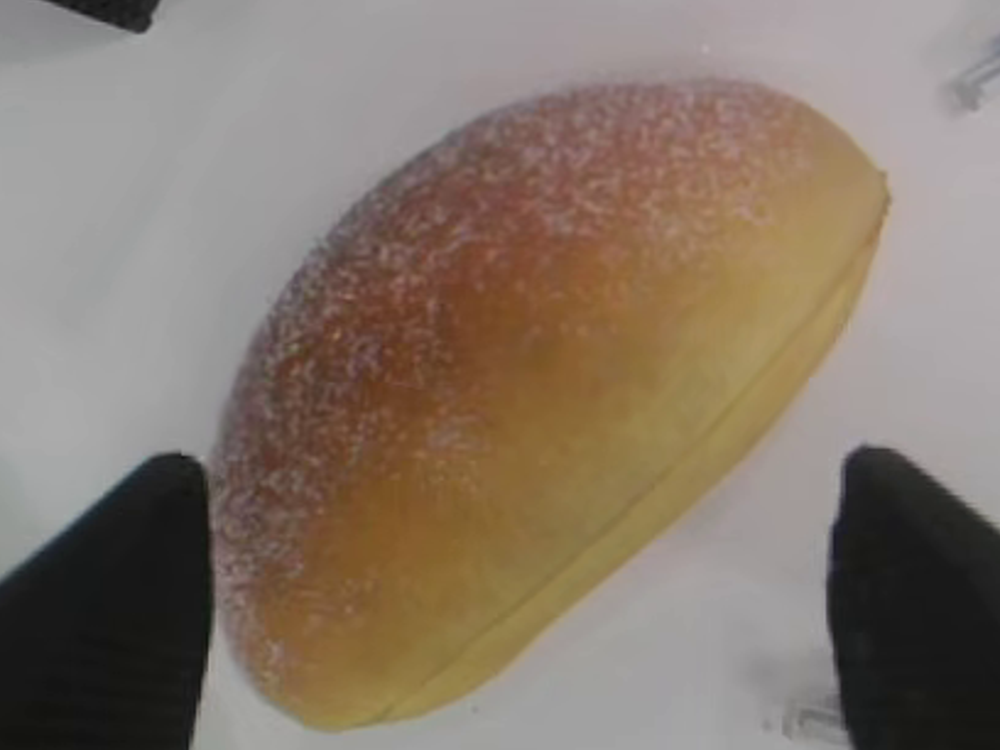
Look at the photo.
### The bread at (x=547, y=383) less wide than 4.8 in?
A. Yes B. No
A

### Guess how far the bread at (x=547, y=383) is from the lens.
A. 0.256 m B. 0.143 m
B

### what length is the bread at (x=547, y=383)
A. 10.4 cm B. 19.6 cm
A

